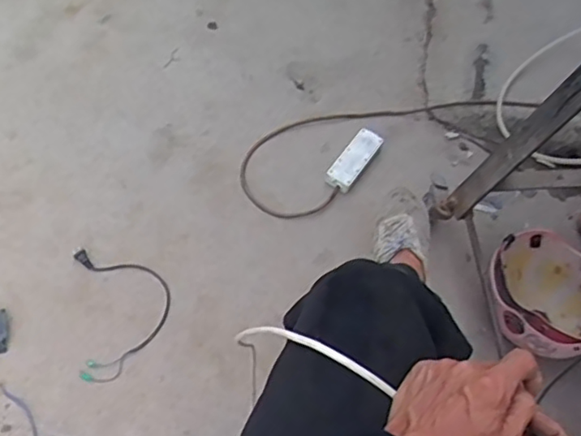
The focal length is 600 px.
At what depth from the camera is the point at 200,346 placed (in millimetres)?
1153

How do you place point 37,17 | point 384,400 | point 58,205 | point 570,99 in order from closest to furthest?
point 384,400
point 570,99
point 58,205
point 37,17

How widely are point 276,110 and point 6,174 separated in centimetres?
63.9

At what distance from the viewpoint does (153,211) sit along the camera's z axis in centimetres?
130.6

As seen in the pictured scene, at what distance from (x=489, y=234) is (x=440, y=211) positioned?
0.513ft

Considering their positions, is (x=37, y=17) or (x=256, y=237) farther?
(x=37, y=17)

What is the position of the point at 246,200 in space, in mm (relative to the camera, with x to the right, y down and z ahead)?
(-98, -36, 1338)

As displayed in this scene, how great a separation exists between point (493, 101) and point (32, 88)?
110.4cm

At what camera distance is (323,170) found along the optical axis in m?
1.391

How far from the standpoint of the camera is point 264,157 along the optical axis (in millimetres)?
1388

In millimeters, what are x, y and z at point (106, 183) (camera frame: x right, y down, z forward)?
(-405, -74, 1329)

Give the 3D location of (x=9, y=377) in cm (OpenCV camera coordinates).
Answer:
(-51.7, 29.3, 107.6)

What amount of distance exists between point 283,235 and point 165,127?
392mm

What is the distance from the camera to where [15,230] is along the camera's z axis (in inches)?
49.58

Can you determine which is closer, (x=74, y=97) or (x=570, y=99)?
(x=570, y=99)

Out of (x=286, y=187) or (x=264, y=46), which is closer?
(x=286, y=187)

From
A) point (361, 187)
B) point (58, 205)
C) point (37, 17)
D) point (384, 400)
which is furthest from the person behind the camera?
point (37, 17)

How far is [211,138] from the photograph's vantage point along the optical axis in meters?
1.460

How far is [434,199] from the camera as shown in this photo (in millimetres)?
1321

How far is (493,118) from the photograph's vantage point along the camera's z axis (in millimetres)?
1489

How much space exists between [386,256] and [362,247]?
32.2 cm

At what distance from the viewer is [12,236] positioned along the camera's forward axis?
1.255 metres

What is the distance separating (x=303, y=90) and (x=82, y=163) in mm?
561
